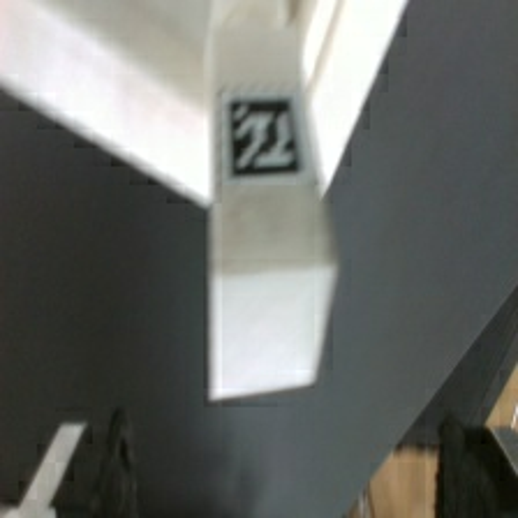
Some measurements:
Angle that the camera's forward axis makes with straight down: 43 deg
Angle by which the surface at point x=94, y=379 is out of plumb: 90 deg
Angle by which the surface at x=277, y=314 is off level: 4 deg
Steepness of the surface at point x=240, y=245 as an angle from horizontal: 84 deg
